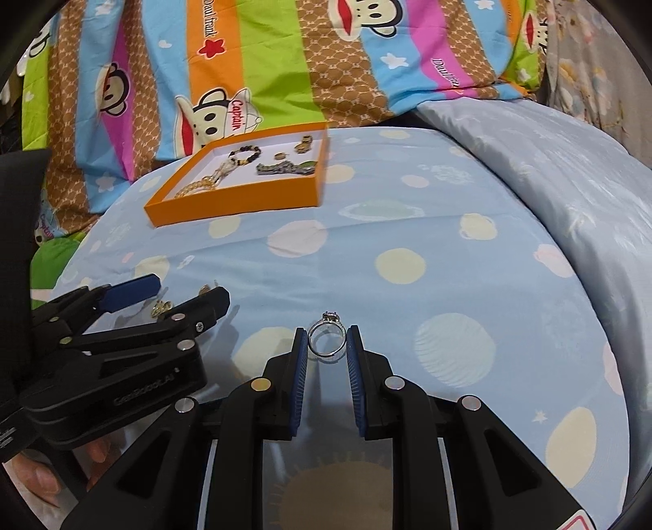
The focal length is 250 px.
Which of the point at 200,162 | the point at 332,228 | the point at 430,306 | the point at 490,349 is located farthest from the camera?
the point at 200,162

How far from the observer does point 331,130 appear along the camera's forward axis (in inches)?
15.51

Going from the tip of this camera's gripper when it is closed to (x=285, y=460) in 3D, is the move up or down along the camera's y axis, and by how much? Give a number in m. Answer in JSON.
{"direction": "down", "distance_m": 0.055}

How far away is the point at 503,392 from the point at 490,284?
0.251 ft

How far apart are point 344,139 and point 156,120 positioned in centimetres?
51.4

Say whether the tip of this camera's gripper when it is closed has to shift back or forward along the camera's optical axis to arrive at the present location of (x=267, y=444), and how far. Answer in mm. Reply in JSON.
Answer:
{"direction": "back", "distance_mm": 25}

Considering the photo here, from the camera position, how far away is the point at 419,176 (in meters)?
0.253

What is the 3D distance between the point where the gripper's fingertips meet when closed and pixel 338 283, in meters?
0.050

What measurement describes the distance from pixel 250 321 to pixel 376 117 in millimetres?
461

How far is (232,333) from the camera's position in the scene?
15.0cm

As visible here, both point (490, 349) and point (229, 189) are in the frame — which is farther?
point (229, 189)

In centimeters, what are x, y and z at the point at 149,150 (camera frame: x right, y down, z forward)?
(-44.1, -30.6, 45.6)

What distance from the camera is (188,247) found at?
21.7 centimetres

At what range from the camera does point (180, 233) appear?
0.235 meters

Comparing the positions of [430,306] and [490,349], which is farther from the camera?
[430,306]

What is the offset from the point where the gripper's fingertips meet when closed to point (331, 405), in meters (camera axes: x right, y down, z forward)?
(0.001, 0.030, -0.013)

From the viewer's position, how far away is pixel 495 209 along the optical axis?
204 mm

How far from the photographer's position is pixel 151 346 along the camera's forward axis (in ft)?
0.258

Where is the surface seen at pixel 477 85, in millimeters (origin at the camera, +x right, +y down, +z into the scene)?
(380, -477, 418)

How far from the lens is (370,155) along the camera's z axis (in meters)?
0.299

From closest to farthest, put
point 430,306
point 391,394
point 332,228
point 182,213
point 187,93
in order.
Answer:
point 391,394 → point 430,306 → point 332,228 → point 182,213 → point 187,93

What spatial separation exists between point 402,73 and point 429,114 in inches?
6.76

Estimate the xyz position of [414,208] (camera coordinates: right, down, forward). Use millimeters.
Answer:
(78, -59, 213)

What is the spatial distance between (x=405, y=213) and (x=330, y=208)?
68 millimetres

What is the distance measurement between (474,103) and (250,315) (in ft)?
1.895

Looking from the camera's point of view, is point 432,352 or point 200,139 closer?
point 432,352

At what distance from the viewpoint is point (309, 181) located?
0.212 m
